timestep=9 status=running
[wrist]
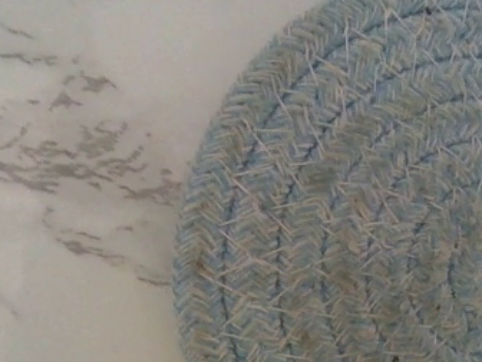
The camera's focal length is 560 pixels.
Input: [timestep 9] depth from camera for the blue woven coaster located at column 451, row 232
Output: 9.6 centimetres.
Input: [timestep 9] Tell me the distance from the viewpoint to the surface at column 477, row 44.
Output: 9.9 centimetres.
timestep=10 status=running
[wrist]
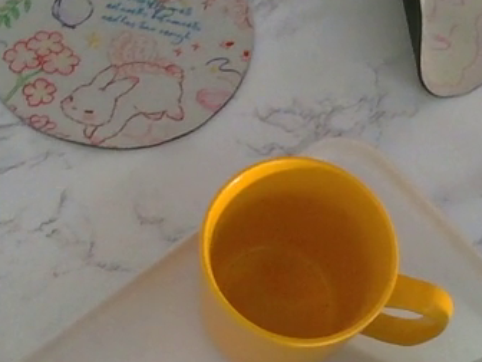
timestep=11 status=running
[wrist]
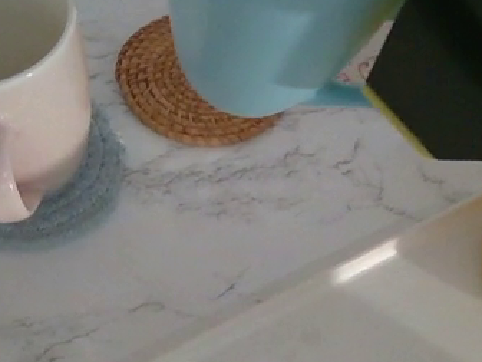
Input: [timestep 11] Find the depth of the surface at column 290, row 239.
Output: 31.2 centimetres.
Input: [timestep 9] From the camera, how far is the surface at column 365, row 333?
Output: 9.2 centimetres.
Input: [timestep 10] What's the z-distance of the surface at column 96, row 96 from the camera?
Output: 36.6 centimetres.
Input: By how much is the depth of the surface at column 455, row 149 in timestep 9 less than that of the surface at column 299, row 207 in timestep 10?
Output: 17.5 centimetres.
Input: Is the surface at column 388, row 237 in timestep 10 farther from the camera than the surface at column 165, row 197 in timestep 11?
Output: No.
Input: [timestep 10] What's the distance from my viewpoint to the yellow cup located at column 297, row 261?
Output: 31.2 centimetres.
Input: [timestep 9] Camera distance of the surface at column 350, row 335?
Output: 9.2 centimetres.
